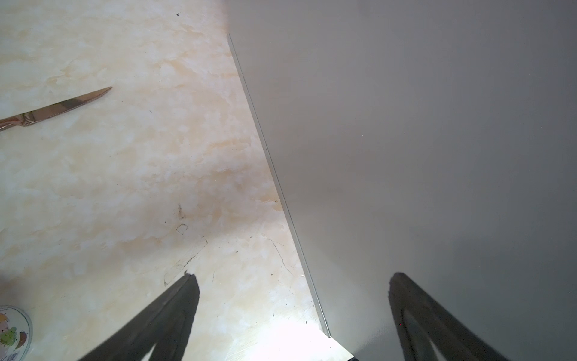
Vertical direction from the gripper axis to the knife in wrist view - Up
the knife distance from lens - 32 cm
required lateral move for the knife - Left
